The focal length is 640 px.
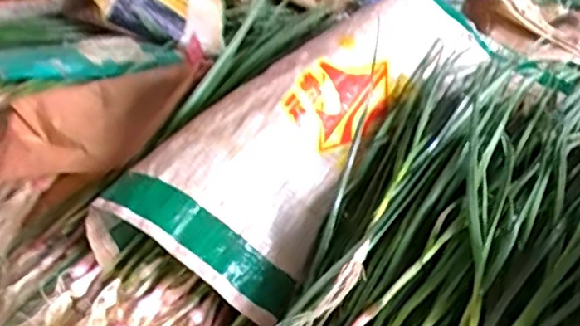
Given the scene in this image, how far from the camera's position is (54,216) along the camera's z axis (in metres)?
0.695

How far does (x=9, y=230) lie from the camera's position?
0.706 m

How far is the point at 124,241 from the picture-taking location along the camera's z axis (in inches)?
24.61

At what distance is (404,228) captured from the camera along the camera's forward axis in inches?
21.34

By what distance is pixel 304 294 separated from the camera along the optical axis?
20.51 inches

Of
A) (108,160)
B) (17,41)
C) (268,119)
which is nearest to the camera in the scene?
(268,119)

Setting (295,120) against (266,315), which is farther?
(295,120)

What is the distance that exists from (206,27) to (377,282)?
0.621 metres

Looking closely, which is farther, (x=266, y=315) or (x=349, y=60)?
(x=349, y=60)

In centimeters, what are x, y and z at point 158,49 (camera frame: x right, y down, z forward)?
(-20.0, -17.3, 97.4)

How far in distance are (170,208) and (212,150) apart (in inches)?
2.80

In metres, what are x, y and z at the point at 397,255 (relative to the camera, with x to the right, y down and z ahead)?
(0.086, 0.074, 0.522)

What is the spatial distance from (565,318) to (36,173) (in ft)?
1.807

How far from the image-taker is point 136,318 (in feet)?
1.876

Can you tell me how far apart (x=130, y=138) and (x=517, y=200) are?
42.0 cm

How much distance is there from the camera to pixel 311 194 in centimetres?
61.6

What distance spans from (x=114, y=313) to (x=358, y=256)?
0.733 ft

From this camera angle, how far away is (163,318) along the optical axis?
57.8 cm

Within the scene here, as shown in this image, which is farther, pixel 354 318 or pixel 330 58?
pixel 330 58

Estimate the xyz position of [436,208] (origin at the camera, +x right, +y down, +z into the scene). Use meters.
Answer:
(0.125, 0.039, 0.551)

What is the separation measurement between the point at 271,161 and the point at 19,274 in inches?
11.02

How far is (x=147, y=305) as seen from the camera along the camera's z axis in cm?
58.2

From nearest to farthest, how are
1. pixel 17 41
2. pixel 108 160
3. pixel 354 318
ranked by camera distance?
pixel 354 318 → pixel 108 160 → pixel 17 41
